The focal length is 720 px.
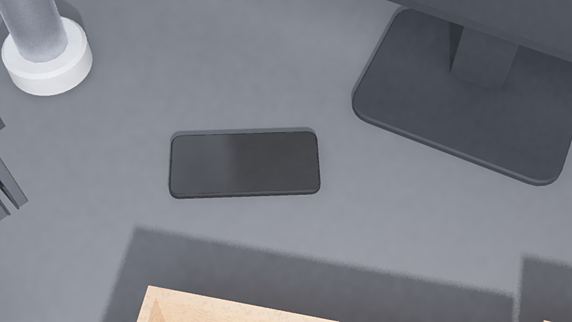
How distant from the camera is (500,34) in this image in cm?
67.9

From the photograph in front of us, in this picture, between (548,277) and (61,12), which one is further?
(61,12)

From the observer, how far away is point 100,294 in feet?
2.11

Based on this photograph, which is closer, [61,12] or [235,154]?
[235,154]

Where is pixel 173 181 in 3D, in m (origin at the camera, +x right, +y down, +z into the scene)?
(-0.109, 0.020, 0.698)

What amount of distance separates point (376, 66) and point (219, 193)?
22.4 centimetres

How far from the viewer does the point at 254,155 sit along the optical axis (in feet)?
2.34

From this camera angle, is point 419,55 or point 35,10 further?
point 419,55

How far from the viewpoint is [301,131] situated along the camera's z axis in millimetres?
730

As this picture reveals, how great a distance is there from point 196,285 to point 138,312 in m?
0.06

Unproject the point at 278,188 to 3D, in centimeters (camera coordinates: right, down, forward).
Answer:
(-0.7, 2.6, 69.4)

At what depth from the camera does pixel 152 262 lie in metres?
0.66

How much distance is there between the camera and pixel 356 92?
0.75 meters

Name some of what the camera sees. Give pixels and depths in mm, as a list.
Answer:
- phone (244, 165): 708 mm

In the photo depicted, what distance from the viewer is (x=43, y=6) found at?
2.270ft

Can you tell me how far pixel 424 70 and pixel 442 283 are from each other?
23.8cm

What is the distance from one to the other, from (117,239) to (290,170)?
0.579 ft

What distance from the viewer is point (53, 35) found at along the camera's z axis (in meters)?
0.72
